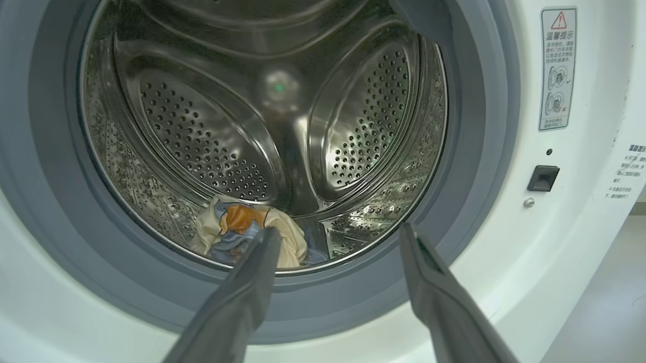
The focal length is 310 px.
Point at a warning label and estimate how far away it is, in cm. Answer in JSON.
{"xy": [557, 67], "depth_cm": 18.8}
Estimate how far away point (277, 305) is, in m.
0.265
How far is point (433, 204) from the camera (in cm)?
24.4
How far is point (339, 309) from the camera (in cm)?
24.6
